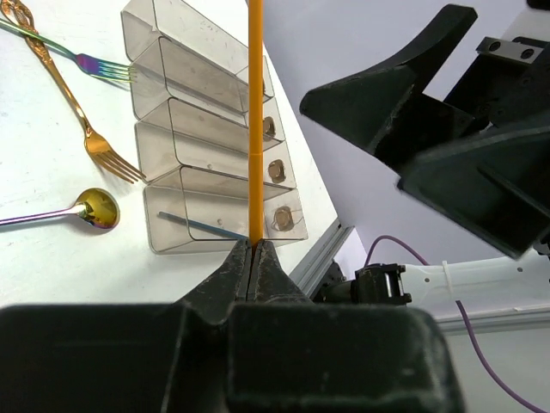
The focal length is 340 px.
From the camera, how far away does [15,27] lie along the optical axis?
0.985ft

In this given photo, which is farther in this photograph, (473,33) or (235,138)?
(473,33)

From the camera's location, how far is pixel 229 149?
52.0 centimetres

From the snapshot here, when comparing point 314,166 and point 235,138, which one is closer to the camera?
point 235,138

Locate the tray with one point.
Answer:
(172, 129)

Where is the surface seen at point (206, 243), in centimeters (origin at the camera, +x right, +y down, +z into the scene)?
(-6.6, 3.6, 36.0)

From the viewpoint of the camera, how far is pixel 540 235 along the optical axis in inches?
5.75

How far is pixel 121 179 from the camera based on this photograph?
13.71 inches

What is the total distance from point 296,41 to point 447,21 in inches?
24.93

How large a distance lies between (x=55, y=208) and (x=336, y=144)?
2.103ft

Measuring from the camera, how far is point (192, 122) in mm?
466

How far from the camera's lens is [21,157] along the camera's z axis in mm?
276

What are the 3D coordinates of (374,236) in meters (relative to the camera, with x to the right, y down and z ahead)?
(0.264, 0.066, 0.841)

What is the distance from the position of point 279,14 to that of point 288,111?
229 mm

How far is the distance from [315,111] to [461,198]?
0.289 ft

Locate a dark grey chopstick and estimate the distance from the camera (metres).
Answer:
(202, 225), 0.424 metres

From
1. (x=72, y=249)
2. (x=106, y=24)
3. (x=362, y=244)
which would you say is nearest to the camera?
(x=72, y=249)

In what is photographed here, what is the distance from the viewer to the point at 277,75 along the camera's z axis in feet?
2.531

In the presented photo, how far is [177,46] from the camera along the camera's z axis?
40.0cm
